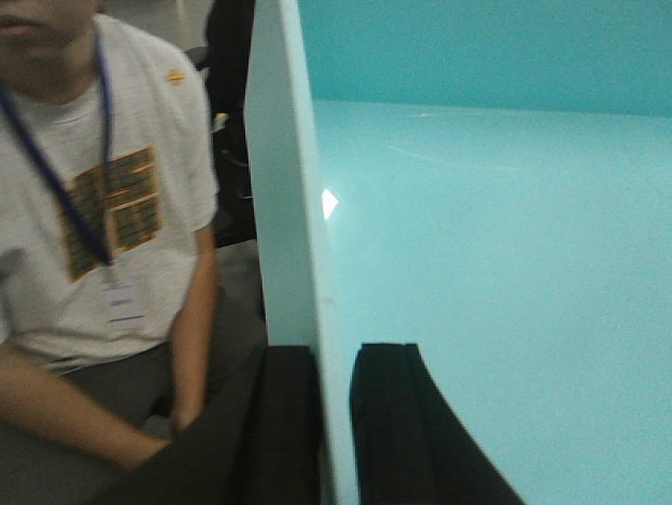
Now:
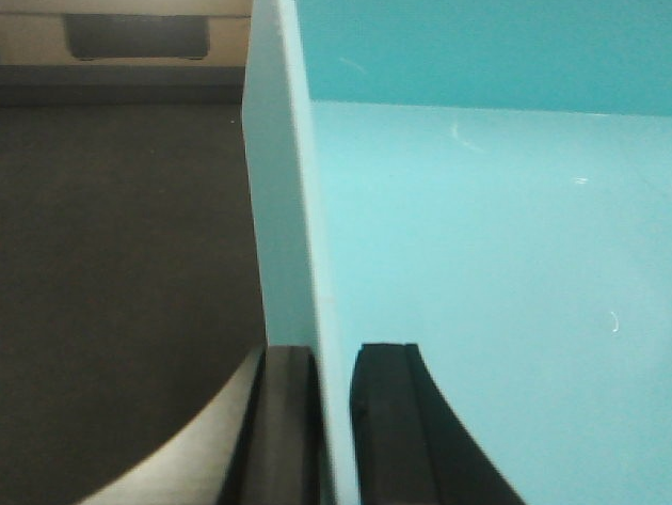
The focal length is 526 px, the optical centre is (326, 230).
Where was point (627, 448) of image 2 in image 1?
[631, 411]
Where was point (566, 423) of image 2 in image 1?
[573, 384]
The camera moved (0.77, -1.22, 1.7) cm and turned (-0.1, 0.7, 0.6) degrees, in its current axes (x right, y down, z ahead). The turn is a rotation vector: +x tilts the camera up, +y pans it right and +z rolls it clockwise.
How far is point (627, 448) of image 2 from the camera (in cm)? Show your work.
Match in image 1: (631, 411)
Lens distortion: small
Corrected for the turn = (631, 411) rotated by (0.1, -0.7, -0.6) degrees = (624, 406)
Disparity in y = 406 - 448 = -42 px
Pixels from centre = 406 - 230 = 176 px
Depth = (focal length × move down - pixels from centre × move ahead) / disparity = (526 × (-1.22) - 176 × 1.7) / (-42) = (-641.72 - 299.2) / (-42) = -940.92 / (-42) = 22.4 cm
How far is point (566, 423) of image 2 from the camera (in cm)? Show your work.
Match in image 1: (573, 384)
Lens distortion: small
Corrected for the turn = (573, 384) rotated by (0.1, -0.7, -0.6) degrees = (567, 380)
Disparity in y = 380 - 423 = -43 px
Pixels from centre = 380 - 230 = 150 px
Depth = (focal length × move down - pixels from centre × move ahead) / disparity = (526 × (-1.22) - 150 × 1.7) / (-43) = (-641.72 - 255) / (-43) = -896.72 / (-43) = 20.9 cm
